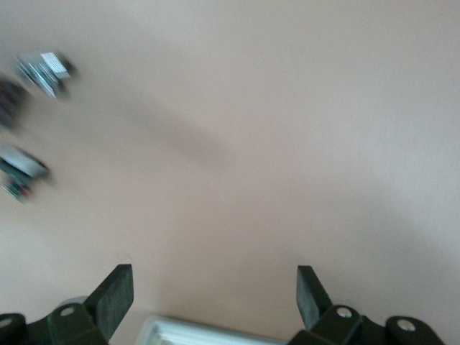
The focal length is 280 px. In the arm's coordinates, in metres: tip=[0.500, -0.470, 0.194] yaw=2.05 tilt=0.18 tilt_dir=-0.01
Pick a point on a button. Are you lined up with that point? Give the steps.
Button: at (44, 67)
Going straight down, the gripper lands at: (237, 185)
Gap right in the picture ~ -0.224 m
Gap up in the picture ~ 0.149 m
Picture right, in the arm's axes = (cos(yaw), sin(yaw)) = (cos(2.05), sin(2.05)) = (-0.461, 0.887)
Picture up, in the arm's axes = (-sin(yaw), cos(yaw)) = (-0.887, -0.461)
Move = gap right * picture right + gap up * picture up = -0.224 * (-0.461, 0.887) + 0.149 * (-0.887, -0.461) = (-0.029, -0.267) m
Goal = tip + move = (0.500, -0.470) + (-0.029, -0.267) = (0.471, -0.737) m
Length of the move = sqrt((-0.029)**2 + (-0.267)**2) = 0.269 m
Lined up (within 0.02 m)? 0.269 >= 0.02, so no
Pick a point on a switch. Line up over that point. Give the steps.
Switch: at (21, 166)
Going straight down, the gripper lands at: (237, 185)
Gap right in the picture ~ -0.271 m
Gap up in the picture ~ 0.031 m
Picture right, in the arm's axes = (cos(yaw), sin(yaw)) = (cos(2.05), sin(2.05)) = (-0.461, 0.887)
Picture up, in the arm's axes = (-sin(yaw), cos(yaw)) = (-0.887, -0.461)
Move = gap right * picture right + gap up * picture up = -0.271 * (-0.461, 0.887) + 0.031 * (-0.887, -0.461) = (0.097, -0.255) m
Goal = tip + move = (0.500, -0.470) + (0.097, -0.255) = (0.597, -0.725) m
Length of the move = sqrt(0.097**2 + (-0.255)**2) = 0.273 m
Lined up to begin with (within 0.02 m)? 0.273 >= 0.02, so no
